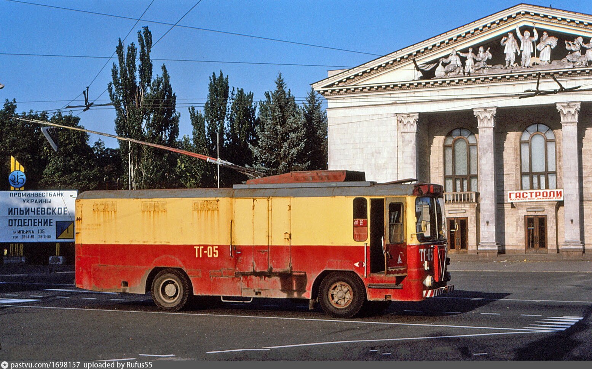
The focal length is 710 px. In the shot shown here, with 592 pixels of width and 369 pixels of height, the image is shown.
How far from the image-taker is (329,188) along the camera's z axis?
616 inches

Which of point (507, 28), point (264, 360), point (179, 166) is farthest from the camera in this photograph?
point (179, 166)

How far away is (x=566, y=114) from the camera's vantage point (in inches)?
1774

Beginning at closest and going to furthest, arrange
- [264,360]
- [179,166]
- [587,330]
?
[264,360] < [587,330] < [179,166]

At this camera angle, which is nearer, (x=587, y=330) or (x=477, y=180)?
(x=587, y=330)

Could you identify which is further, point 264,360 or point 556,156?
point 556,156

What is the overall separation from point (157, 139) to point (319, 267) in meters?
36.9

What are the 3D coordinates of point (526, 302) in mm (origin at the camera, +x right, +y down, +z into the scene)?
(5922, 3035, 18203)

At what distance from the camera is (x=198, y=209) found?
16688 mm

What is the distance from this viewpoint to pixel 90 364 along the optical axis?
32.1ft

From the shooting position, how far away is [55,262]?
134ft

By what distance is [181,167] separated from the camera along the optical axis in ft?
224

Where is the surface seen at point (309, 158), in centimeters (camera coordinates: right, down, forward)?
(113, -225, 6031)

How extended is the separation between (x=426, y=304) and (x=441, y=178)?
110 ft

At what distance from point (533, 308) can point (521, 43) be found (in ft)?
106

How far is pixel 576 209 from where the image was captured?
44.8 metres

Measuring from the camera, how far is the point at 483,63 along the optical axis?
46531 millimetres

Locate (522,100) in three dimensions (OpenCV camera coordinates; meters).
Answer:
(14.58, -5.44, 45.72)

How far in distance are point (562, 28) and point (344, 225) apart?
34572 millimetres

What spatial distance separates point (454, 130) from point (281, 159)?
13627 mm

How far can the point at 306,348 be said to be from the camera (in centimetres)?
1120

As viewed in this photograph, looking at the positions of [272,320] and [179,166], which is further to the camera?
[179,166]

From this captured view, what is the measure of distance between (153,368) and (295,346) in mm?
2687
